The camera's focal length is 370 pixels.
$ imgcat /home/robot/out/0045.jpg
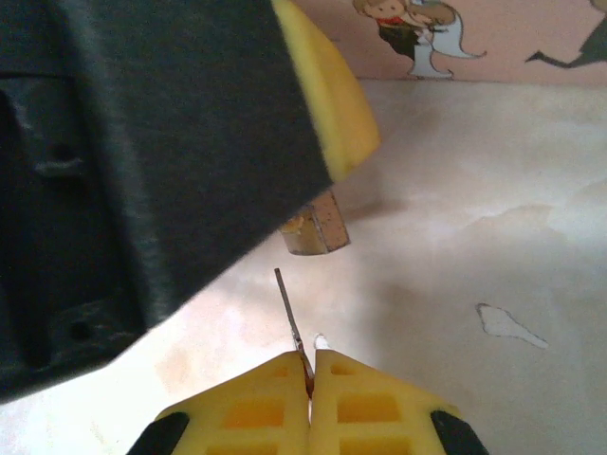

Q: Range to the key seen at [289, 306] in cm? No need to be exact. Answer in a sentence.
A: The depth is 13 centimetres.
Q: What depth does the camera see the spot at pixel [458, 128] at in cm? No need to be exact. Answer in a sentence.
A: It's roughly 11 centimetres from the lens.
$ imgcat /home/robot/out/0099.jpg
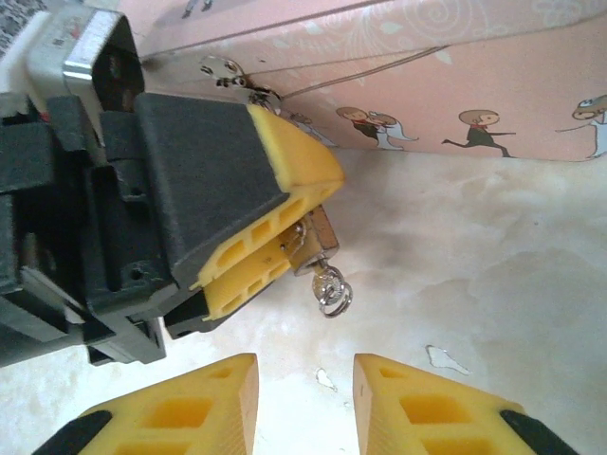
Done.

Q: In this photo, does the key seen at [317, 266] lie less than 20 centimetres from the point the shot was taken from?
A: yes
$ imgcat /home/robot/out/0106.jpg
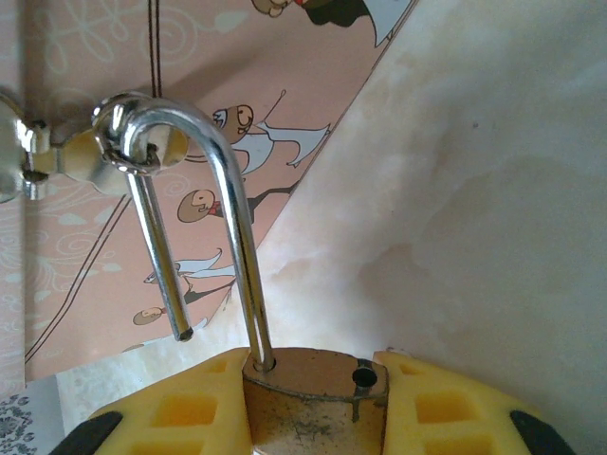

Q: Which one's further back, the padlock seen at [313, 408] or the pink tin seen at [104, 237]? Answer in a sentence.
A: The more distant is the pink tin.
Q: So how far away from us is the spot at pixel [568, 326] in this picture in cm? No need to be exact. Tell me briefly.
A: About 7 centimetres.
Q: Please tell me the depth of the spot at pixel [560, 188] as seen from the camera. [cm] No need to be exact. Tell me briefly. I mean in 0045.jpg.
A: 9 centimetres, roughly.
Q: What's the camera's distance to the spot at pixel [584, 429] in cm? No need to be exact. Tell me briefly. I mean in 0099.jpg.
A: Estimated at 11 centimetres.
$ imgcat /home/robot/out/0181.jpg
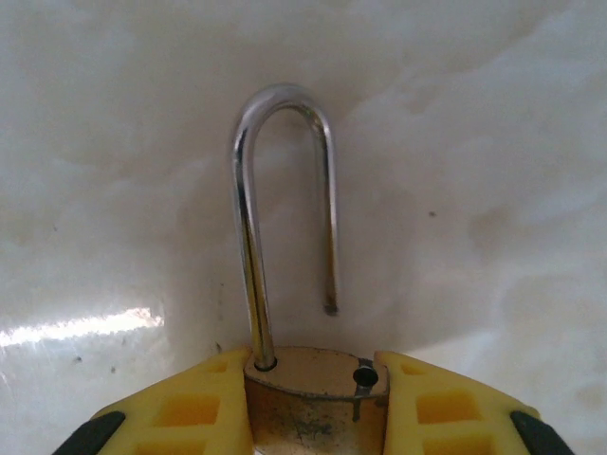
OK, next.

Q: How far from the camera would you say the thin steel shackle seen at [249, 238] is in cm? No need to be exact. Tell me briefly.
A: Somewhere near 8 centimetres.
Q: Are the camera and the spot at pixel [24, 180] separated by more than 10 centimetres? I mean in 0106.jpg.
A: no
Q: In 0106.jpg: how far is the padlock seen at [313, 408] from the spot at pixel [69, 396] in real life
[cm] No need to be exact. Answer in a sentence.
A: My estimate is 59 centimetres.
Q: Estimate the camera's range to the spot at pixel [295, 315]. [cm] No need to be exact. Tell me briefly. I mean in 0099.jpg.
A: About 18 centimetres.
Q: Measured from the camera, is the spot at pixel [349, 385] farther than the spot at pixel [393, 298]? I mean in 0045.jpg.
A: no
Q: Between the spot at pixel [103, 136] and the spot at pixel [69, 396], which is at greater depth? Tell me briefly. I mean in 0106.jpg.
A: The spot at pixel [69, 396], by depth.
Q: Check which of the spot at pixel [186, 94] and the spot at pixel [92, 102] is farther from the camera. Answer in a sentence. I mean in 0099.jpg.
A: The spot at pixel [186, 94] is farther.
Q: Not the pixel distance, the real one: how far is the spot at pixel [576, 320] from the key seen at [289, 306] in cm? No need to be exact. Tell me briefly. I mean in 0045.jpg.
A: About 8 centimetres, straight-line.
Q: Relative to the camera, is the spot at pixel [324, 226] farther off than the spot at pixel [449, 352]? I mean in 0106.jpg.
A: yes
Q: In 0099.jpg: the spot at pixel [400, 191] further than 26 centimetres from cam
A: no
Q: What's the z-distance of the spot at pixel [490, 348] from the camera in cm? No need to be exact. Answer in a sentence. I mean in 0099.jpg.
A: That's 13 centimetres.
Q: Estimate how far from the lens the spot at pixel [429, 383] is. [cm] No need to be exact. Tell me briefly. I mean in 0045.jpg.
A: Estimated at 10 centimetres.
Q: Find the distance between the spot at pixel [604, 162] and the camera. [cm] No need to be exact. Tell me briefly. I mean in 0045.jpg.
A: Approximately 9 centimetres.
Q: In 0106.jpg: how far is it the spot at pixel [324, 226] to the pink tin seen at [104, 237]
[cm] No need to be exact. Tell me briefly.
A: Roughly 6 centimetres in a straight line.
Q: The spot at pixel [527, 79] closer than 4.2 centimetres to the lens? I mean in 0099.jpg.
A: no
